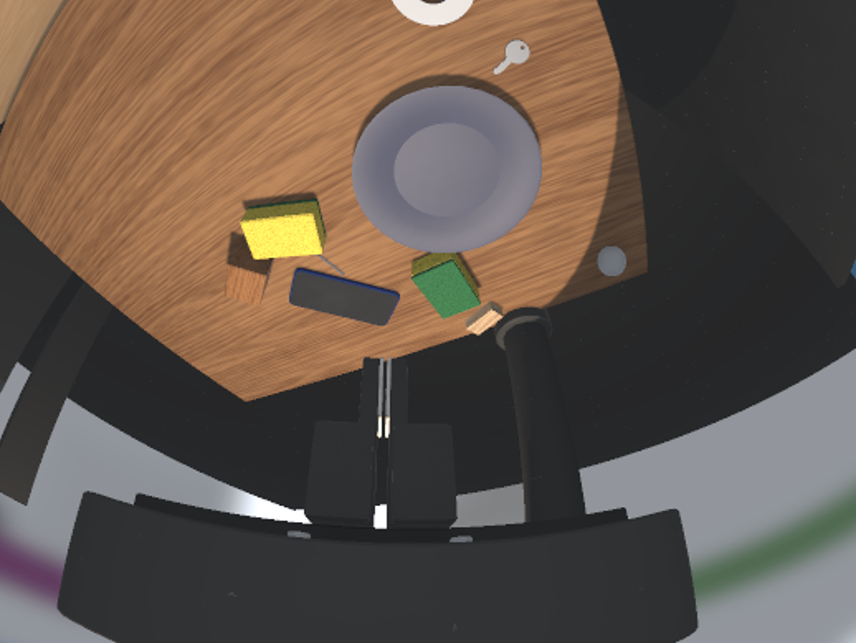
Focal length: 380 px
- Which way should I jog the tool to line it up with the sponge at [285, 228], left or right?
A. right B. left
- B
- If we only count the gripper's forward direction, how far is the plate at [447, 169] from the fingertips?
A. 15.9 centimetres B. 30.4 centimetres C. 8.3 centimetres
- B
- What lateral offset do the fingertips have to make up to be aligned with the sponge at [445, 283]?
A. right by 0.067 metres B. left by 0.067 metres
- A
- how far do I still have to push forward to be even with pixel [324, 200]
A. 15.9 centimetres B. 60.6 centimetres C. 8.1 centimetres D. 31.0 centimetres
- D
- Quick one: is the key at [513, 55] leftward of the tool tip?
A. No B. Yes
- A
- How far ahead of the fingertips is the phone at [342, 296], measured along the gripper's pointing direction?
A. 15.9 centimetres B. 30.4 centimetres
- B
